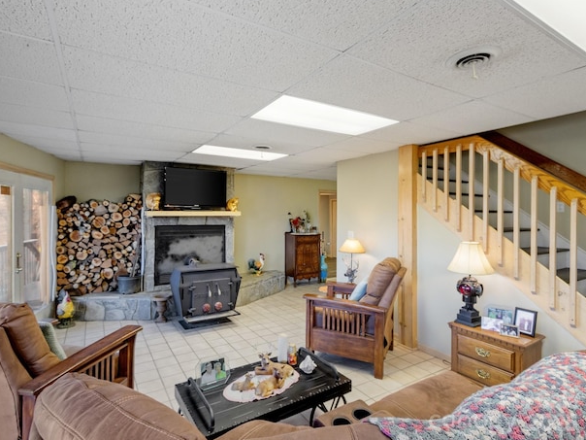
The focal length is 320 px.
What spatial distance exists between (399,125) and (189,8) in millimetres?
2141

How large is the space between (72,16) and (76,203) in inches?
174

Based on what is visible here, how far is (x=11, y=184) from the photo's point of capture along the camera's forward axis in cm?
321

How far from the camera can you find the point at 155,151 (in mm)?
4059

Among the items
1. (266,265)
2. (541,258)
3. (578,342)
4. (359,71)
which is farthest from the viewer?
(266,265)

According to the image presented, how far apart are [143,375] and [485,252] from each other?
348cm

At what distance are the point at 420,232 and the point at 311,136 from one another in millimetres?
1677

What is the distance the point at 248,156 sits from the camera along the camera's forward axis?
453 cm

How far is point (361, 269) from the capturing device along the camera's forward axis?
176 inches

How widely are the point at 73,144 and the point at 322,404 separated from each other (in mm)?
3759

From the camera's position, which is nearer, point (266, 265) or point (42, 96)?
point (42, 96)

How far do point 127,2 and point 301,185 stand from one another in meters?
6.14

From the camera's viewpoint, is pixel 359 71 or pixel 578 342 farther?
pixel 578 342

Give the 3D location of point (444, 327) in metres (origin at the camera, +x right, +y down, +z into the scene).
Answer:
(1.64, 1.16, 3.46)

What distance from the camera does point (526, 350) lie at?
2470 mm

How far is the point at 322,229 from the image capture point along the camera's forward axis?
28.0 ft

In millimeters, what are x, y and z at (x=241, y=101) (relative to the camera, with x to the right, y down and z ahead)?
(-366, -834, 2221)

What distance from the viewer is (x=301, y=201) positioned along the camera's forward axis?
23.8ft

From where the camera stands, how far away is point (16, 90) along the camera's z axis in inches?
79.9

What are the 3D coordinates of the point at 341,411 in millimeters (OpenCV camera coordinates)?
(230, 897, 1511)

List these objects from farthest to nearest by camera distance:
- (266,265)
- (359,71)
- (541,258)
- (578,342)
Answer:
(266,265) > (541,258) > (578,342) > (359,71)

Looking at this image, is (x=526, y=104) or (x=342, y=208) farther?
(x=342, y=208)

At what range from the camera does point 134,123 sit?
2.80m
